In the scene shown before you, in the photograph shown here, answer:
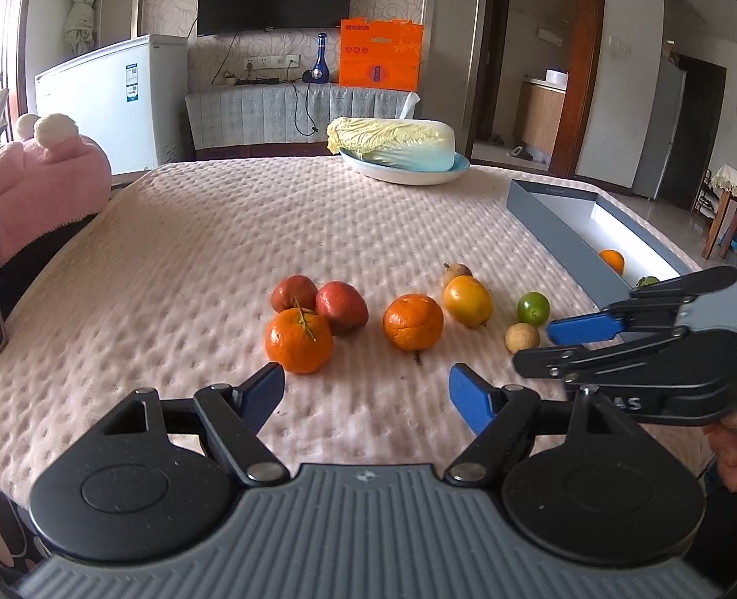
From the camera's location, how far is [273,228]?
0.343m

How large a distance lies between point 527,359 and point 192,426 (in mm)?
186

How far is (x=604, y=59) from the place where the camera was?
173.4 centimetres

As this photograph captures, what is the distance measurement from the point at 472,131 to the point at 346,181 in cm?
203.9

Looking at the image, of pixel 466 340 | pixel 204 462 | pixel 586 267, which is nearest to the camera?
pixel 204 462

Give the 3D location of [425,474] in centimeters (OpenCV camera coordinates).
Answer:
(1.1, 3.5, 5.7)

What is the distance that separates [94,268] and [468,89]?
2299 mm

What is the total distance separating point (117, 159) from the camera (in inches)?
53.40

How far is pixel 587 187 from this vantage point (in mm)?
620

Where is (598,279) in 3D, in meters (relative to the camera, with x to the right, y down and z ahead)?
(0.215, -0.008, 0.268)

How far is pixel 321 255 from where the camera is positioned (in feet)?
1.011

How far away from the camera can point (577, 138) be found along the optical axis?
2186mm

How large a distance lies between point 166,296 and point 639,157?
11.851 ft

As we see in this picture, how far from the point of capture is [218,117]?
1.550 m

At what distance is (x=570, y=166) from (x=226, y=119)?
2540mm

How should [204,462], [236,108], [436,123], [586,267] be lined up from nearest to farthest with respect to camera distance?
1. [204,462]
2. [586,267]
3. [436,123]
4. [236,108]

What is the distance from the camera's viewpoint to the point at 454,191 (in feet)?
1.546

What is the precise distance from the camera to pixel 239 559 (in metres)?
0.035

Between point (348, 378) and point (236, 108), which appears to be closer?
point (348, 378)

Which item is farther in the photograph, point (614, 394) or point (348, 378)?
point (348, 378)

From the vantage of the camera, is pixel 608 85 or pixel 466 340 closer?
pixel 466 340

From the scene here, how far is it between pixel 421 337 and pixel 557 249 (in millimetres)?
227

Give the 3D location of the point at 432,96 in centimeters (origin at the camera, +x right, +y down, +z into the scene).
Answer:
(41.7, -123.5, 193.9)
